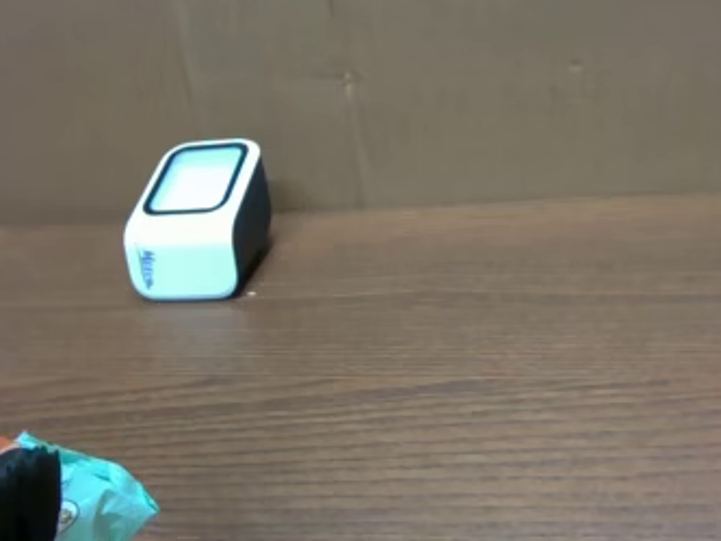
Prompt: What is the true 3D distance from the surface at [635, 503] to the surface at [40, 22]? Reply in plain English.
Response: It comes to 62.8 centimeters.

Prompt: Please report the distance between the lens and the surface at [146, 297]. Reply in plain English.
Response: The camera is 56.4 centimeters from the surface at [146, 297].

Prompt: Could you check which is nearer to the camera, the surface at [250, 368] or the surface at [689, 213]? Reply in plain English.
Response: The surface at [250, 368] is closer to the camera.

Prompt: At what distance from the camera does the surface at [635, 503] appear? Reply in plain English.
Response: Its depth is about 31.5 centimeters.

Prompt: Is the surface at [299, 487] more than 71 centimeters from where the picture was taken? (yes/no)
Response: no

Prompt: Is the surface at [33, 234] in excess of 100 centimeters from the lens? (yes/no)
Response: no

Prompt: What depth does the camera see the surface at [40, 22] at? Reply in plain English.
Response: It's roughly 64.6 centimeters from the lens.

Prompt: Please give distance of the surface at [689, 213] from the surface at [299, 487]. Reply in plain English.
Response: Best guess: 38.3 centimeters.

